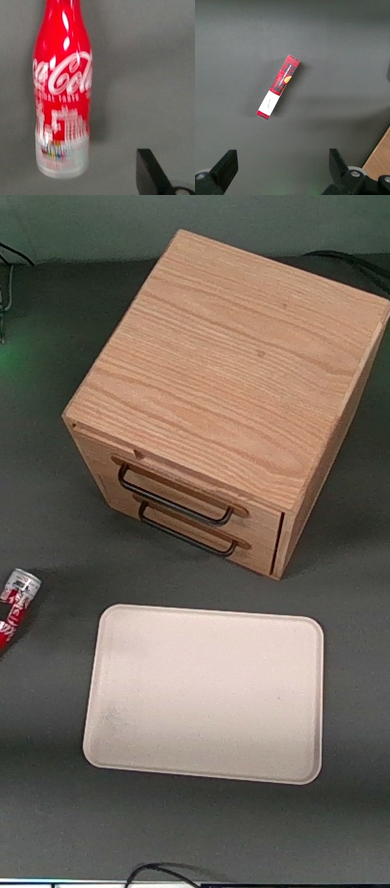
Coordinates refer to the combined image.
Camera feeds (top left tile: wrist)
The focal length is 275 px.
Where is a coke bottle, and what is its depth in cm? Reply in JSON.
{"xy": [62, 70], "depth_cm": 21.1}
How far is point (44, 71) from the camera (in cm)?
21.4
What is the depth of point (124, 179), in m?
0.305
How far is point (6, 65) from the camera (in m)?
0.264
